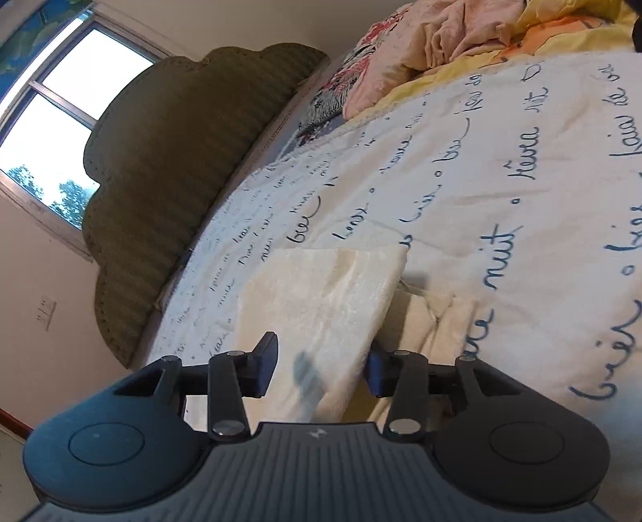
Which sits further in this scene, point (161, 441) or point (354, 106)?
point (354, 106)

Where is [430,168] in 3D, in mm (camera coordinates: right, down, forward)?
(76, -73, 192)

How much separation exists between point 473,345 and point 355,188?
183 mm

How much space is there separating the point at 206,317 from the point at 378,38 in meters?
0.857

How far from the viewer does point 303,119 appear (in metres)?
0.783

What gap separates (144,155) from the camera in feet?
3.876

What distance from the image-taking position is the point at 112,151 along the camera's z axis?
1.098 m

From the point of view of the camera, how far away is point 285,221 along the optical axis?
0.334 metres

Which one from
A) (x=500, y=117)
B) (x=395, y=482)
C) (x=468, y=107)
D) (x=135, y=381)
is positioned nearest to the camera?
(x=395, y=482)

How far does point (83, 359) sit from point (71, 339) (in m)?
0.121

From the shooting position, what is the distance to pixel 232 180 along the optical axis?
1396mm

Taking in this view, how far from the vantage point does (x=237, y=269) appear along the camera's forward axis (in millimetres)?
388

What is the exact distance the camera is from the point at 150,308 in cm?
127.4

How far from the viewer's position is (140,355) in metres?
1.264

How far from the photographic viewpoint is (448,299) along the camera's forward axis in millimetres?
128

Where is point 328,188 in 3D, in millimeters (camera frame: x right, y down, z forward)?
(7, -82, 285)

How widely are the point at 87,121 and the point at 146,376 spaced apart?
1741 mm

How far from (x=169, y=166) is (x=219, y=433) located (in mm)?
1497

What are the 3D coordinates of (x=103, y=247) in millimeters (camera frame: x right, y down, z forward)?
(-1022, -120, 1137)

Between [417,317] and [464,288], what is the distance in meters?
0.026

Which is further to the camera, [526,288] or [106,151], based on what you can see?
[106,151]

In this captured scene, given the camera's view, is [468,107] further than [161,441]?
Yes

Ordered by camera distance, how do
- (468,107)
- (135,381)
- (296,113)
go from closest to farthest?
(135,381) → (468,107) → (296,113)
